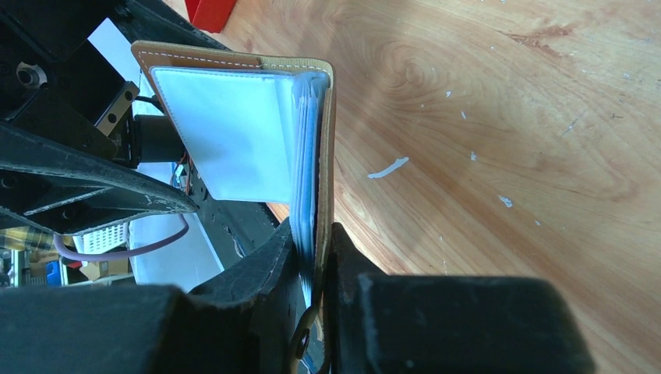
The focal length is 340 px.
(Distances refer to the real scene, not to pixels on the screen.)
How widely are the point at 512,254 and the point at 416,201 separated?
0.183 ft

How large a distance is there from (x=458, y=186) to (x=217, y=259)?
330 mm

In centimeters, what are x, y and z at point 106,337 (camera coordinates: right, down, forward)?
(-2.0, 1.4, 3.0)

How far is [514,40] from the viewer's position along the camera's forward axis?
0.478 ft

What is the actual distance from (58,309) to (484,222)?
0.541 feet

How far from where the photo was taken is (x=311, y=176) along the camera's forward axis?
0.10 metres

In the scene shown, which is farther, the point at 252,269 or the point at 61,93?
the point at 61,93

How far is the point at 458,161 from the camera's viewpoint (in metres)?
0.17

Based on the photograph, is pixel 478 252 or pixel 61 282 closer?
pixel 478 252

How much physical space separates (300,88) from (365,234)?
0.420 feet

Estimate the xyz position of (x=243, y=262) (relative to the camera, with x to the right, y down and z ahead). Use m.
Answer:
(-0.024, 0.022, 0.094)

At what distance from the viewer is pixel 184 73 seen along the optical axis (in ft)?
0.42

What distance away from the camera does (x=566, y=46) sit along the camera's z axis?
13.1 centimetres

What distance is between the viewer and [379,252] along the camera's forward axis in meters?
0.21

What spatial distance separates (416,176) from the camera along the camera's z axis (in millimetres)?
189

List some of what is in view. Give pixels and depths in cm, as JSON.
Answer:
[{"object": "card holder", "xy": [234, 149], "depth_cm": 16.1}]

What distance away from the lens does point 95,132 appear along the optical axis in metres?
0.19

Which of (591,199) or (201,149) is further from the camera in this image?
(201,149)
